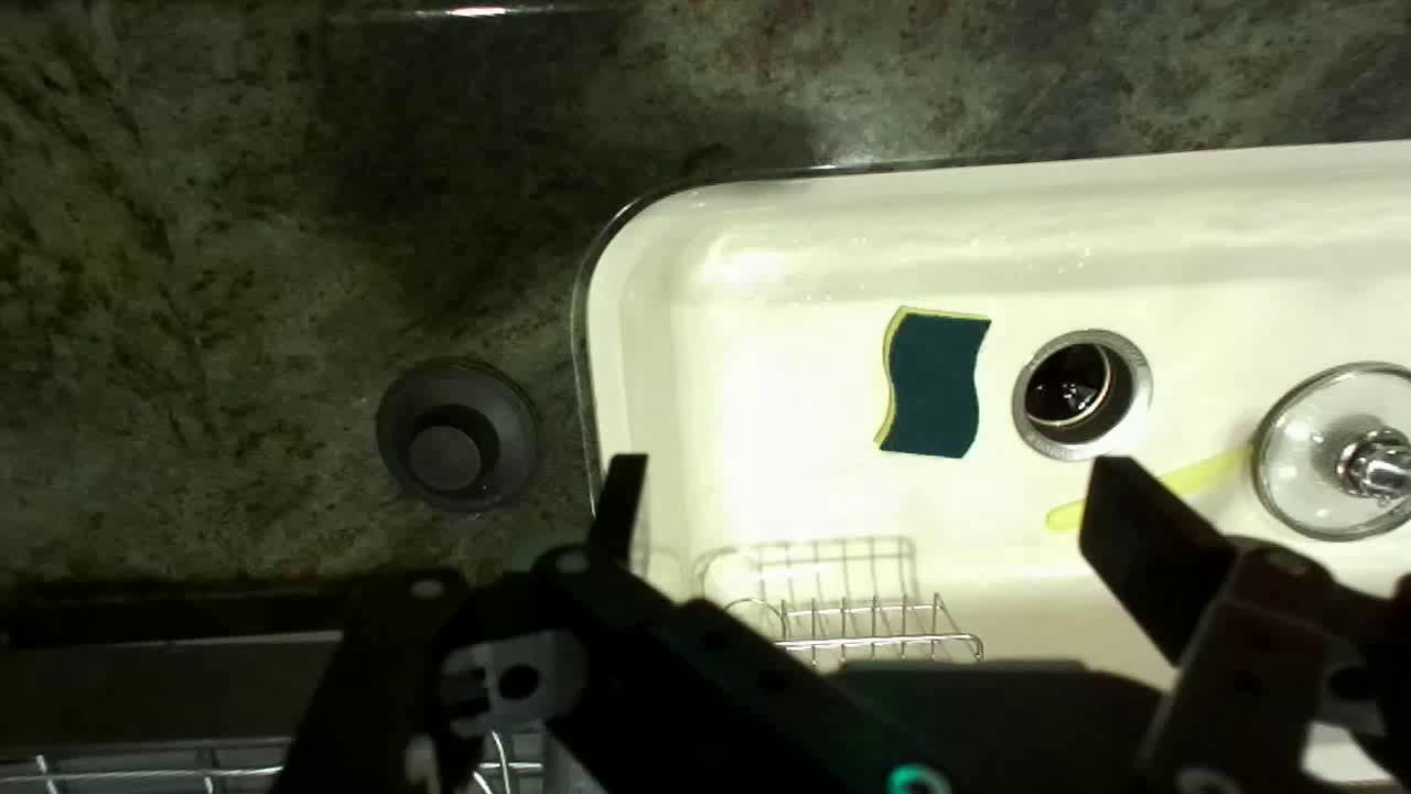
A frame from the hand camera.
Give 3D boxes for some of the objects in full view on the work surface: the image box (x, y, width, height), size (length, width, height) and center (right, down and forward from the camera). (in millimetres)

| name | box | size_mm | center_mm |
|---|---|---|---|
| black sink stopper | [376, 361, 162, 151] | [80, 75, 33] | [-126, 22, 414] |

